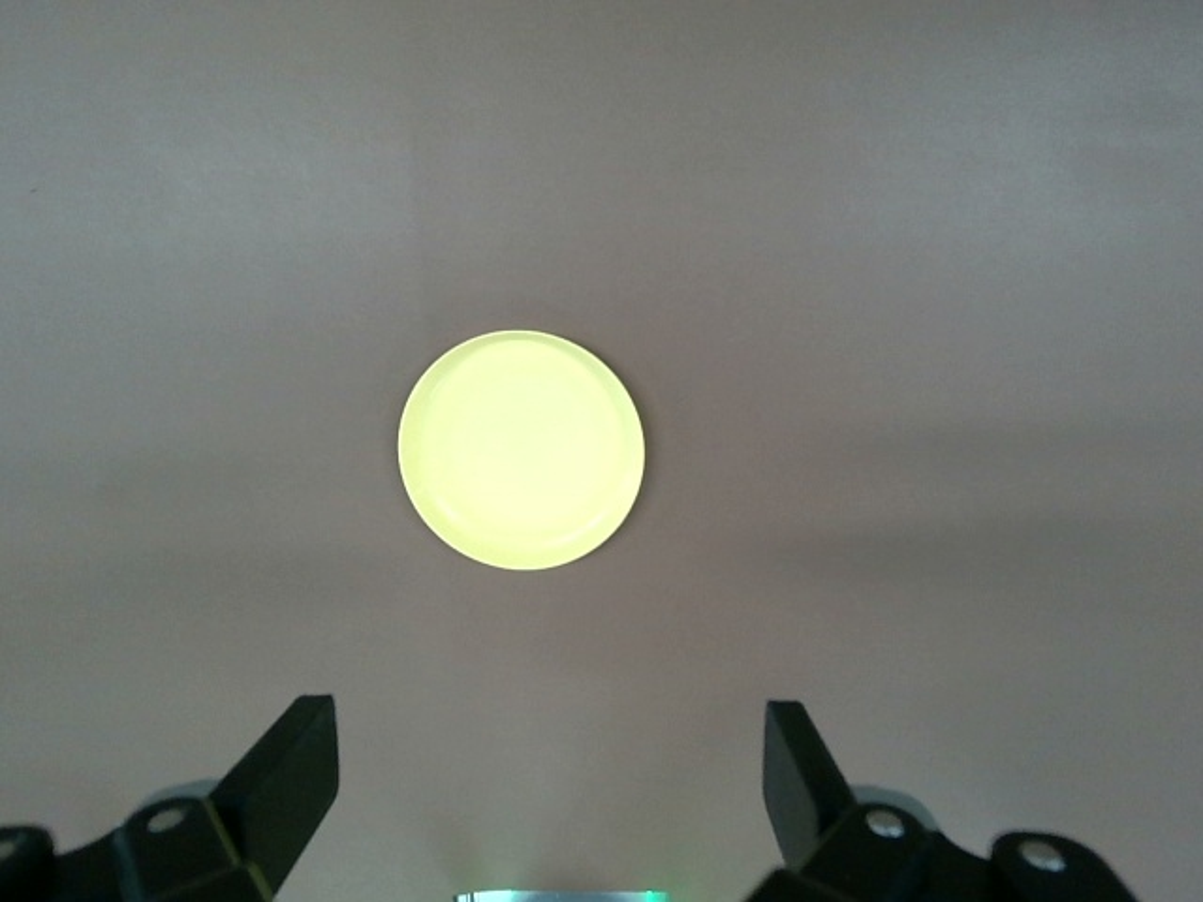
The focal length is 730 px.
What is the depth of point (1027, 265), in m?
0.522
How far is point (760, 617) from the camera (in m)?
0.592
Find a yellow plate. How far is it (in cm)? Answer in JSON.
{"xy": [519, 440], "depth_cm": 55.9}
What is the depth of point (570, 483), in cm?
56.6
